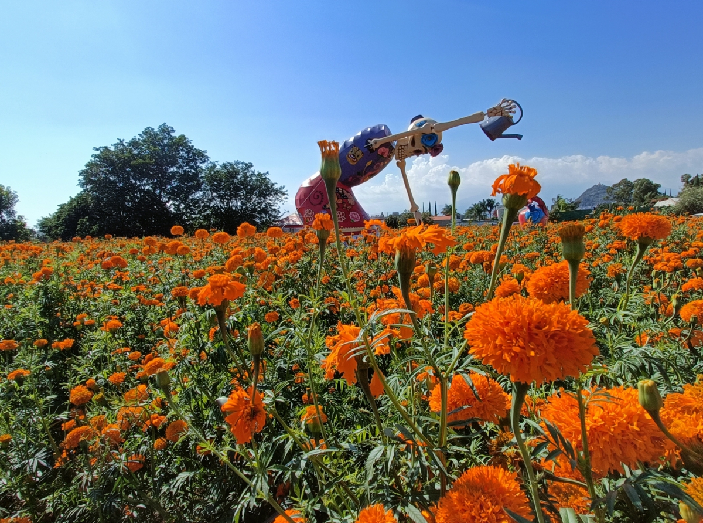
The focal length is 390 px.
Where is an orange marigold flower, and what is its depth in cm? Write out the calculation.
Location: (530, 339)
Edges: (467, 328), (597, 350)
Apparent size = √((597 − 467)² + (350 − 328)²) = 132 px
Real size ≈ 9.8 cm
Distance from the camera = focal length × real size / apparent size = 390 × 9.8 / 132 = 29.0 cm
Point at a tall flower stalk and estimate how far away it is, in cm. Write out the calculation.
Location: (512, 204)
Edges: (488, 298), (522, 166)
Apparent size = √((522 − 488)² + (298 − 166)²) = 136 px
Real size ≈ 12.7 cm
Distance from the camera = focal length × real size / apparent size = 390 × 12.7 / 136 = 36.4 cm
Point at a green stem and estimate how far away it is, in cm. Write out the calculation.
Location: (442, 428)
Edges: (442, 495), (443, 376)
Apparent size = √((443 − 442)² + (495 − 376)²) = 119 px
Real size ≈ 10.3 cm
Distance from the camera = focal length × real size / apparent size = 390 × 10.3 / 119 = 33.8 cm
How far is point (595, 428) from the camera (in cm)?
32.2
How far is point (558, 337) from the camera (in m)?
0.29
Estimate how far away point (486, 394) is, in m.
0.39
